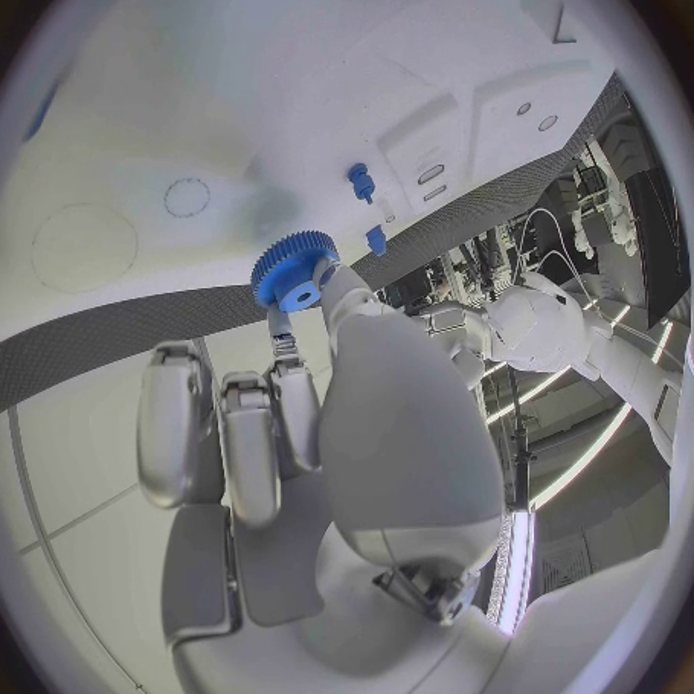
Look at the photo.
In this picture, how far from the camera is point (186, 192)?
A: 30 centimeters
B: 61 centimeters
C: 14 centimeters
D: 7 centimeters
D
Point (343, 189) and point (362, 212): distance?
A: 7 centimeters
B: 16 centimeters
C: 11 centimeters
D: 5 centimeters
D
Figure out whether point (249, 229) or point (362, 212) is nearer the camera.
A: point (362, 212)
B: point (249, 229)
B
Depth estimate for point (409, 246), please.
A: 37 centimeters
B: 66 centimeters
A
